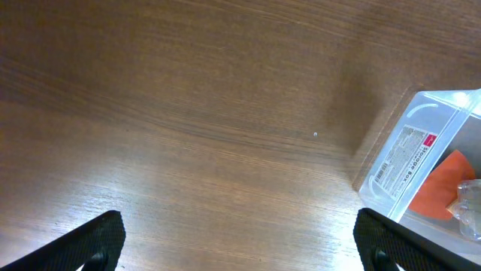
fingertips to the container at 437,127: 25.4 cm
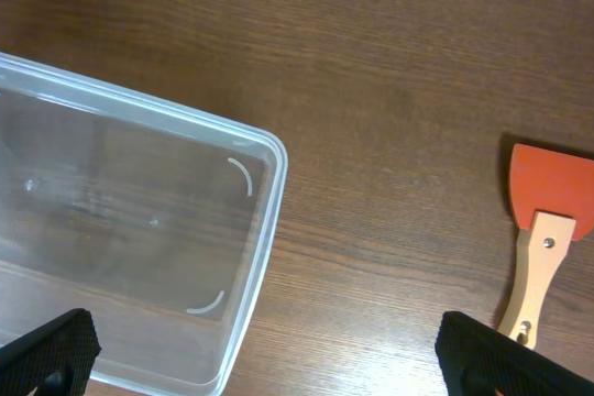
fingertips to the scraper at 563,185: 33.9 cm
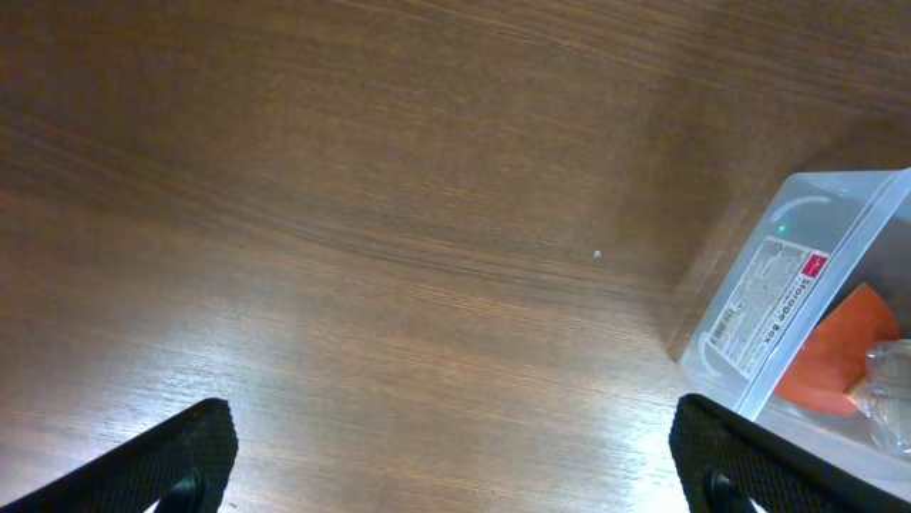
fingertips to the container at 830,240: 25.4 cm
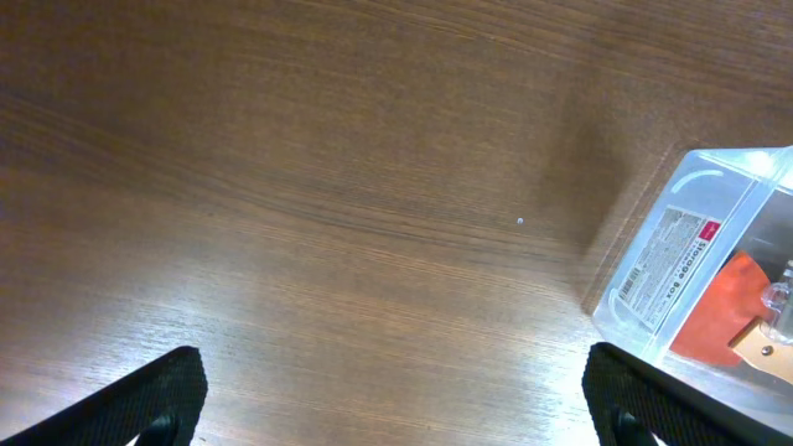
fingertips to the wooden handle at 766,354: 39.5 cm
